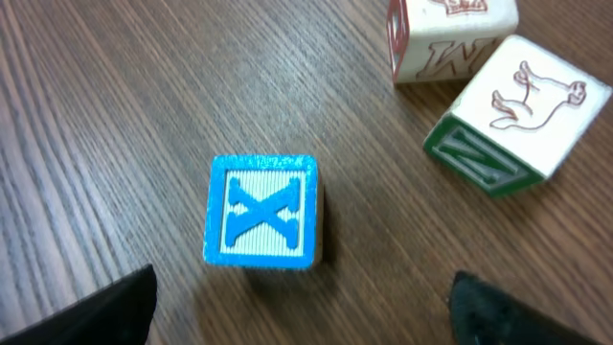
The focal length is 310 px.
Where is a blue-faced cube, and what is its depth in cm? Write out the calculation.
Position in the image: (264, 209)
Edges: (261, 266), (266, 155)
Apparent span = sqrt((266 - 261)^2 + (266 - 155)^2) = 111 px
Physical span ≈ 2.9 cm
Distance = focal length * physical span / apparent span = 310 * 2.9 / 111 = 8.1 cm
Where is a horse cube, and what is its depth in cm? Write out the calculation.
Position in the image: (508, 132)
Edges: (470, 83), (566, 155)
Apparent span = sqrt((566 - 470)^2 + (155 - 83)^2) = 120 px
Physical span ≈ 3.0 cm
Distance = focal length * physical span / apparent span = 310 * 3.0 / 120 = 7.8 cm
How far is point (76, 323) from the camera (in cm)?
6.2
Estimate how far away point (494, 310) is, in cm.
7.3
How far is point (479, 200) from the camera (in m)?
0.10
